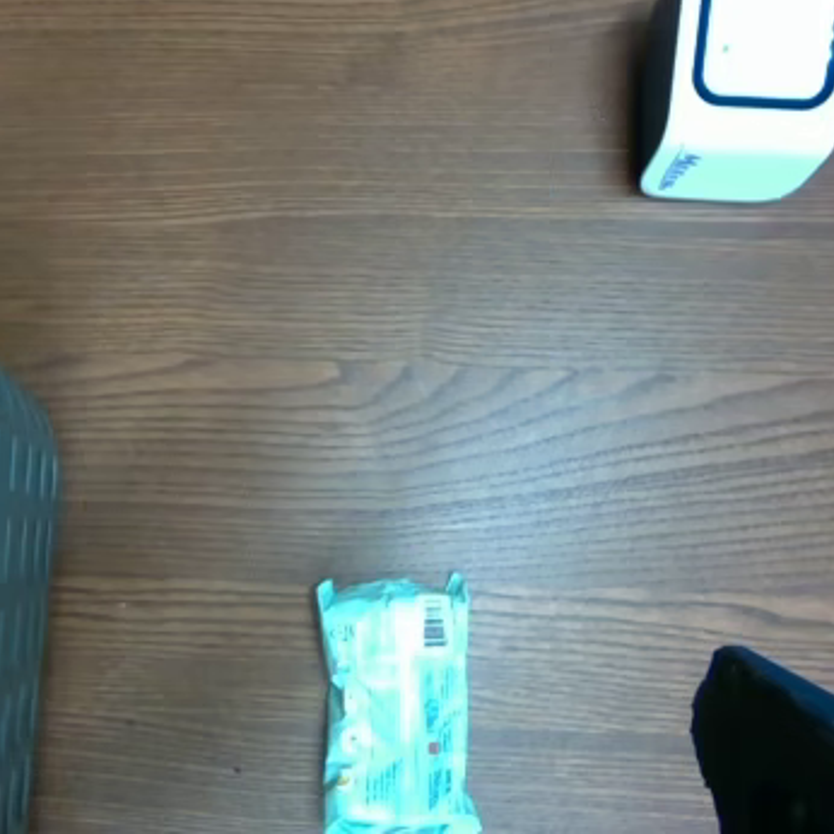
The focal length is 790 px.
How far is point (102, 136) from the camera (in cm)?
46.7
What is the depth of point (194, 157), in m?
0.464
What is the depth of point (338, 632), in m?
0.394
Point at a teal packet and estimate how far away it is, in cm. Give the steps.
Position in the image: (391, 620)
Edges: (329, 710), (466, 703)
Span in the image = √((466 − 329)² + (710 − 703)²) = 137 px
Real span ≈ 6.8 cm
Distance from the camera = focal length × real span ÷ span in the image = 790 × 6.8 ÷ 137 = 39.2 cm
